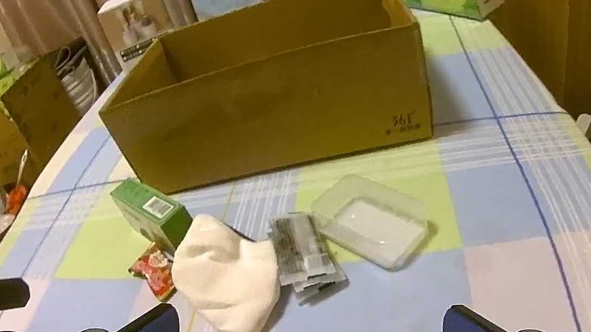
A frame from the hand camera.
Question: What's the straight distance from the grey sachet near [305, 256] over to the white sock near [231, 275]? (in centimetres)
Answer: Best guess: 5.9 centimeters.

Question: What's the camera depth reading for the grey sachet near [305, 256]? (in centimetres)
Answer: About 31.6 centimeters.

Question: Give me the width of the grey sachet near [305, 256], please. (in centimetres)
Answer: Maybe 3.8 centimeters.

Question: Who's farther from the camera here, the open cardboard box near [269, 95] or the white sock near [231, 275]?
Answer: The open cardboard box is further away.

